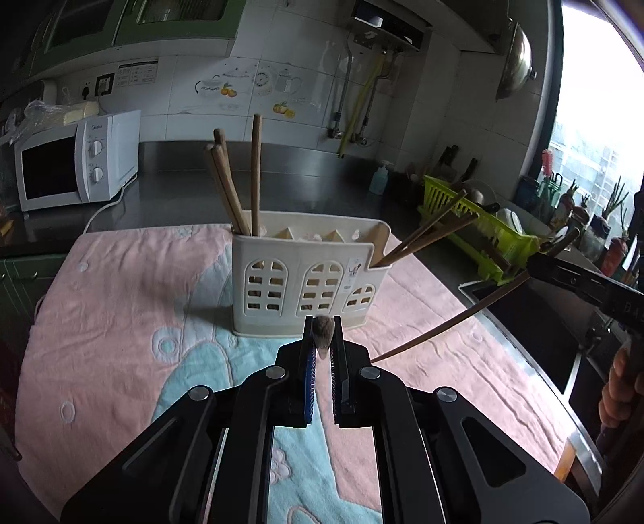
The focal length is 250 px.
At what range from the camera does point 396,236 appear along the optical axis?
28.53 inches

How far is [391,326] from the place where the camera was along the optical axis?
0.37 m

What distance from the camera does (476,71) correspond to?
760 millimetres

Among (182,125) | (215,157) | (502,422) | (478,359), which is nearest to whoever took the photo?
(215,157)

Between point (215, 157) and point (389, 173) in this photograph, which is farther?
point (389, 173)

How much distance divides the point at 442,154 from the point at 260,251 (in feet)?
3.84

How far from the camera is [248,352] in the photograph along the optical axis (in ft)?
0.91

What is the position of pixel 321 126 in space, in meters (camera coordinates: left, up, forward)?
(0.015, 0.596, 0.994)

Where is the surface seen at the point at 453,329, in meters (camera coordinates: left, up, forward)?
(-0.232, -0.124, 0.392)

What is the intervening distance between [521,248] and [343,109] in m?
0.91

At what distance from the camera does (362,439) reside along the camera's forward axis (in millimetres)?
214

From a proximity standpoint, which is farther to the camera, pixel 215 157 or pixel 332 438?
pixel 332 438

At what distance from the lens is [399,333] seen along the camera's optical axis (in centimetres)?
36.1

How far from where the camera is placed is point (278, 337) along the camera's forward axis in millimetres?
306

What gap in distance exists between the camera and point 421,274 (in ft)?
1.76

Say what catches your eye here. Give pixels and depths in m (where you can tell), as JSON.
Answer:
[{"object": "green dish rack", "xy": [479, 226], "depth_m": 0.643}, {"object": "dark sink", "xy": [535, 323]}, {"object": "cream plastic utensil holder", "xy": [310, 278], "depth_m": 0.268}, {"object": "white microwave", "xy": [77, 161]}, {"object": "wooden chopstick", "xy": [323, 331], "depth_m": 0.110}]

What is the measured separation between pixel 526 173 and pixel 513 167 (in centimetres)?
6.7

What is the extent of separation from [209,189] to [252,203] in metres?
0.60
